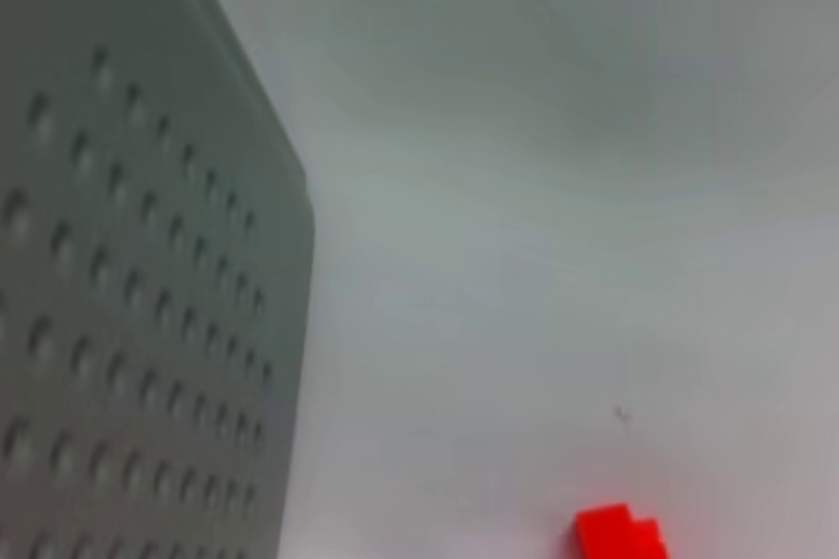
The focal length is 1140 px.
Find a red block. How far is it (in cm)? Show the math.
Position in the image: (620, 548)
Opposite edges: (579, 549), (667, 549)
Size in pixels = 667 - 579 = 88 px
Actual size ~ 1.5 cm
Distance from the camera = focal length * actual size / size in pixels = 1140 * 1.5 / 88 = 19.4 cm
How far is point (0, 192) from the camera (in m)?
0.106
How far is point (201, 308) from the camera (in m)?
0.161
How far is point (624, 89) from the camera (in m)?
0.237
